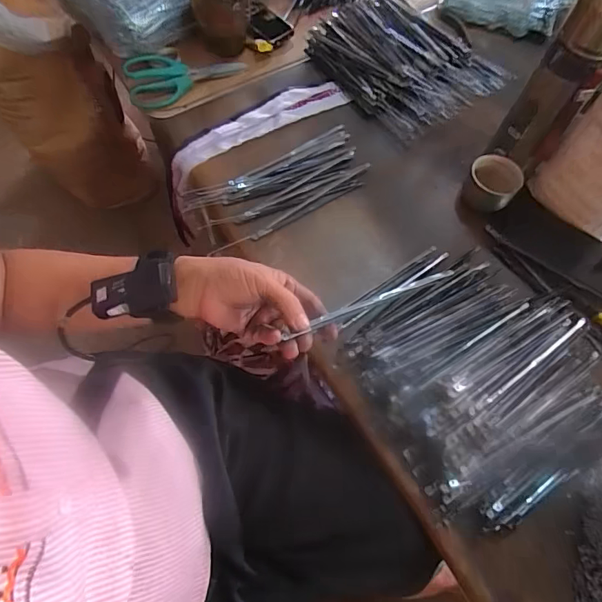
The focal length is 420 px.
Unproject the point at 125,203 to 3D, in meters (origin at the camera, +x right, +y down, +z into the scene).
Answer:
(-0.546, -0.305, 1.286)

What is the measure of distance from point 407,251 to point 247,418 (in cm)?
28.0

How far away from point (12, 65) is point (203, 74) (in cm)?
53.3

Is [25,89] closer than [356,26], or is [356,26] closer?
[356,26]

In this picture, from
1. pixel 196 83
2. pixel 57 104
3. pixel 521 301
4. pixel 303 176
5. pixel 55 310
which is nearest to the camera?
pixel 55 310

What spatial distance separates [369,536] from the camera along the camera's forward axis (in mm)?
448

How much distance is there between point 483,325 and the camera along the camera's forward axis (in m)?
0.47

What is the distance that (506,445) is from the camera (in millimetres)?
413

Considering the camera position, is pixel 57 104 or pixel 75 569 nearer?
pixel 75 569

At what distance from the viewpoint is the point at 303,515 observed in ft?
1.47

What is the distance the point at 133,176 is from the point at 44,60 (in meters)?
0.39

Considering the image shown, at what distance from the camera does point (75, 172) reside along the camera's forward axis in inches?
48.24

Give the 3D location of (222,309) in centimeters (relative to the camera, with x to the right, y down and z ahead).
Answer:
(-7.1, 0.7, 37.8)

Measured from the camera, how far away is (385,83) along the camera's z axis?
0.61m

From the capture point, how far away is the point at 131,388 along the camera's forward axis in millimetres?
411

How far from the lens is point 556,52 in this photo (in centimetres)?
44.8

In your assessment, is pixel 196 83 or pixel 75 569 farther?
pixel 196 83

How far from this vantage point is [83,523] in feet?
0.88

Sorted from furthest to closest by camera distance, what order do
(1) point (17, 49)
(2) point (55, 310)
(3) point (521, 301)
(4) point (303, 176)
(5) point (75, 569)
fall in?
1. (1) point (17, 49)
2. (4) point (303, 176)
3. (3) point (521, 301)
4. (2) point (55, 310)
5. (5) point (75, 569)

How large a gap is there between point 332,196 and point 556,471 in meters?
0.39

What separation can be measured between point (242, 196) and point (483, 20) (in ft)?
1.71

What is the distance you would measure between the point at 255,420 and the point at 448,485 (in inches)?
7.72

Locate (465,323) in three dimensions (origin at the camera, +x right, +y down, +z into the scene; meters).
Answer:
(0.180, 0.023, 0.476)
